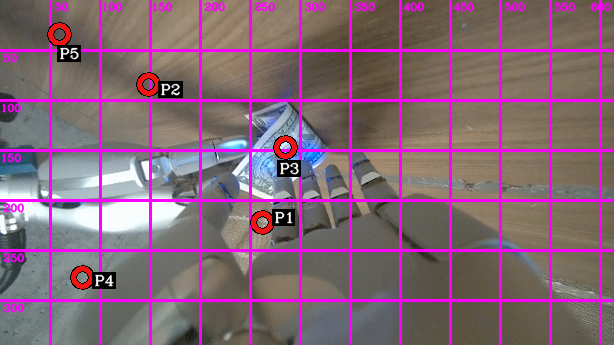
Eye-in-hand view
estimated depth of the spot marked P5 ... 220 mm
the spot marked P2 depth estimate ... 245 mm
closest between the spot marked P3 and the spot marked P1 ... the spot marked P3
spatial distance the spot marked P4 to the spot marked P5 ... 670 mm
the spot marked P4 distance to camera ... 609 mm
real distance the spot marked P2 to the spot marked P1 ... 514 mm
